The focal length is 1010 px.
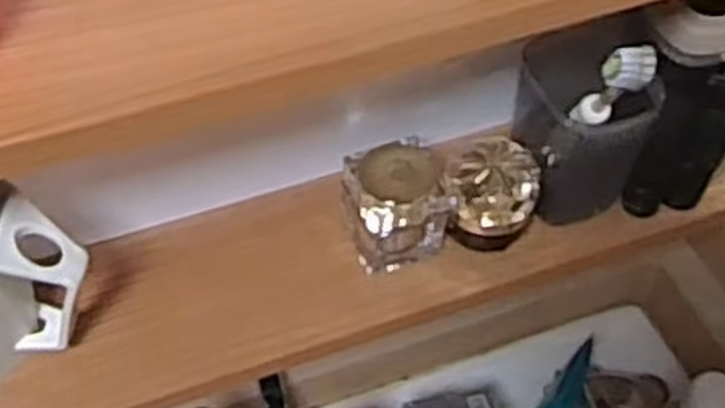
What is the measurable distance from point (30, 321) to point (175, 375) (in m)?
0.077

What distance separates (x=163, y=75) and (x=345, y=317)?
20.9 cm

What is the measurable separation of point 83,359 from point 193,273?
0.250 ft

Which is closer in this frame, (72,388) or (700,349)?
(72,388)

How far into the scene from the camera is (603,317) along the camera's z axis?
0.941m

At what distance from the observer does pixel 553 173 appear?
54.4 cm

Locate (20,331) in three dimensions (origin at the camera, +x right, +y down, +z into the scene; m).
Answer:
(-0.169, 0.063, 0.489)

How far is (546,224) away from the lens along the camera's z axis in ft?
1.856

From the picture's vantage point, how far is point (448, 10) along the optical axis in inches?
15.08

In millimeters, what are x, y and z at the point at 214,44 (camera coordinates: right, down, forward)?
(-54, -58, 369)

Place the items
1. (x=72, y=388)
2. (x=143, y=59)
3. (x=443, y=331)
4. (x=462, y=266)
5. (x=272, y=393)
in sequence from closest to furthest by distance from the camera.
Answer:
(x=143, y=59) < (x=72, y=388) < (x=462, y=266) < (x=272, y=393) < (x=443, y=331)

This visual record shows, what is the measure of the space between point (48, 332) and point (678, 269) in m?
0.570

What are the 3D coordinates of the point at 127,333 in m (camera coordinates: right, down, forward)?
(-0.122, 0.068, 0.517)

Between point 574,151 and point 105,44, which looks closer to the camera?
point 105,44

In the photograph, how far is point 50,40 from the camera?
0.362m

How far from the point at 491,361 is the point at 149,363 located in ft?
1.537

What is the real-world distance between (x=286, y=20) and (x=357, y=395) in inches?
20.93

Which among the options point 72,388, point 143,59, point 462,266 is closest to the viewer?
point 143,59

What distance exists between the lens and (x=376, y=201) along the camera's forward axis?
0.518 metres

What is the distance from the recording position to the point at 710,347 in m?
0.869

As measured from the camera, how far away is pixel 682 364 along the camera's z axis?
2.944 ft

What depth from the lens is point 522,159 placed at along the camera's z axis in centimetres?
53.9
